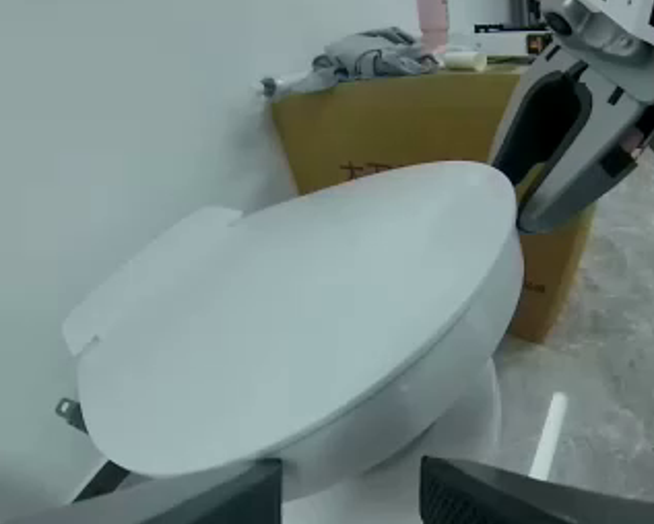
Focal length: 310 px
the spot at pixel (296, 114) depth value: 32.8 in
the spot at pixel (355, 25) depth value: 40.5 in
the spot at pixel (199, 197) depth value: 31.3 in
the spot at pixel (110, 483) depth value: 26.6 in
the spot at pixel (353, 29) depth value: 40.5 in
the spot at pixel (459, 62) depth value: 25.2 in
